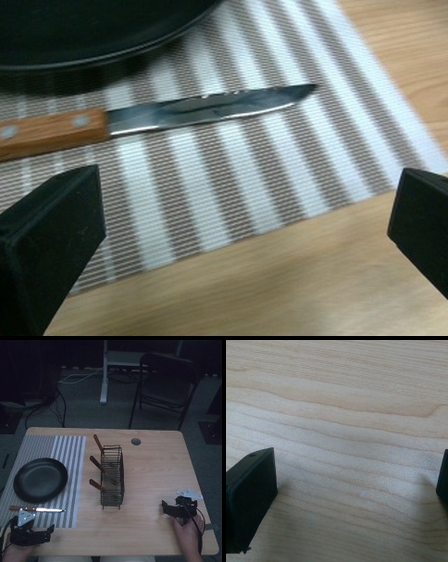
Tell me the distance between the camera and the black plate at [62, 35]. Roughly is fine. It's about 145 millimeters away.
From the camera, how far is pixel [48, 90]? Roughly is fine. It's roughly 141 millimeters from the lens.
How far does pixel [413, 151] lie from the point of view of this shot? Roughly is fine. I'd say 150 millimeters.
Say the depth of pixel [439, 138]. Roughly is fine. Around 156 millimeters.
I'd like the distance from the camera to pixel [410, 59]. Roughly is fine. Close to 181 millimeters.
